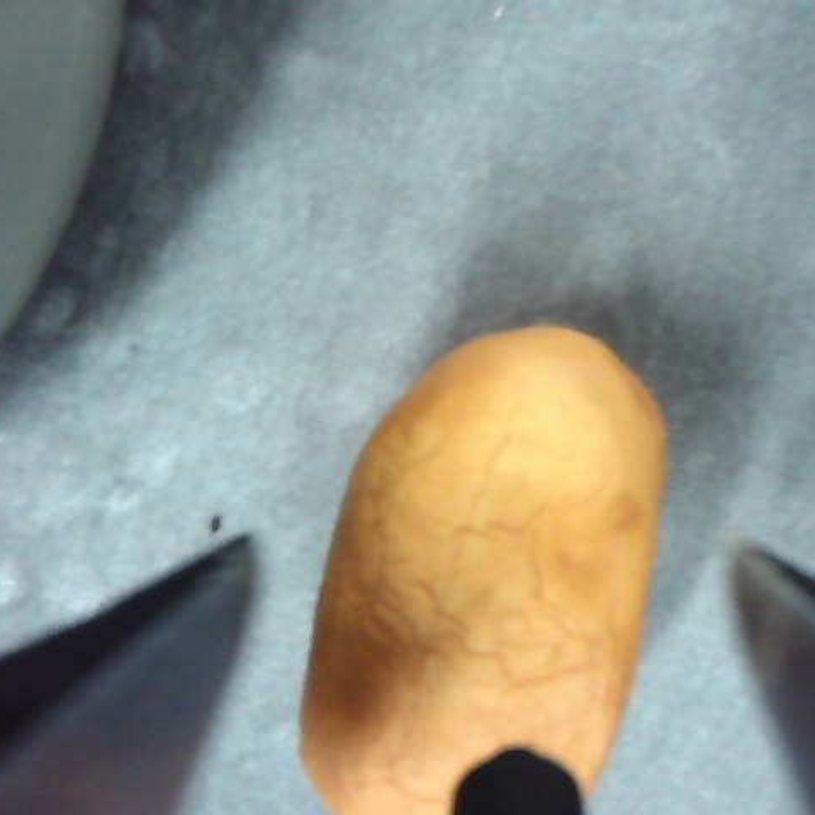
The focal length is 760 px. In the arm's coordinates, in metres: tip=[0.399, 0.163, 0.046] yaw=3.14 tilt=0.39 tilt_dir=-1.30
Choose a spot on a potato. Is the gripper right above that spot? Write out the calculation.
Potato: at (486, 578)
Spot straight below the gripper: (507, 552)
Gap right in the picture ≈ -0.001 m
Gap up in the picture ≈ 0.001 m
Picture right, in the arm's axes = (cos(yaw), sin(yaw)) = (cos(3.14), sin(3.14)) = (-1.000, 0.002)
Picture up, in the arm's axes = (-sin(yaw), cos(yaw)) = (-0.002, -1.000)
Move = gap right × picture right + gap up × picture up = -0.001 × (-1.000, 0.002) + 0.001 × (-0.002, -1.000) = (0.001, -0.001) m
New position = tip + move = (0.399, 0.163) + (0.001, -0.001) = (0.400, 0.162) m
Distance to move = √(0.001² + (-0.001)²) = 0.001 m
Lined up (within 0.02 m)? 0.001 < 0.02, so yes
